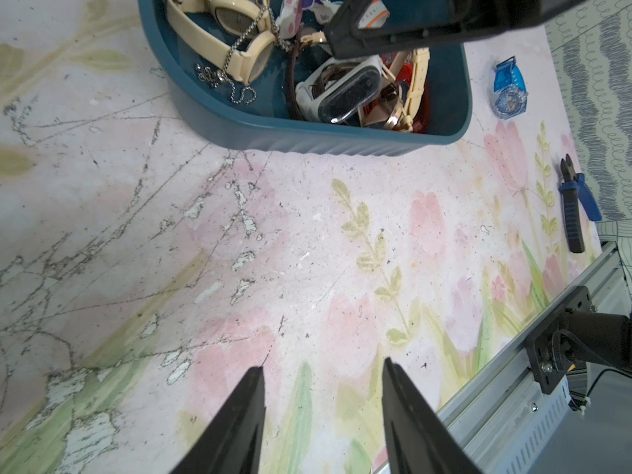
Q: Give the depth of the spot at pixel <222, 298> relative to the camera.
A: 18.2 cm from the camera.
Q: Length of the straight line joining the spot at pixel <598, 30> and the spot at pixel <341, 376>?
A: That's roughly 73.6 cm.
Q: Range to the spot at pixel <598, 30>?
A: 47.0 cm, roughly.
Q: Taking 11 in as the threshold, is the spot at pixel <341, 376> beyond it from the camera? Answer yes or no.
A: no
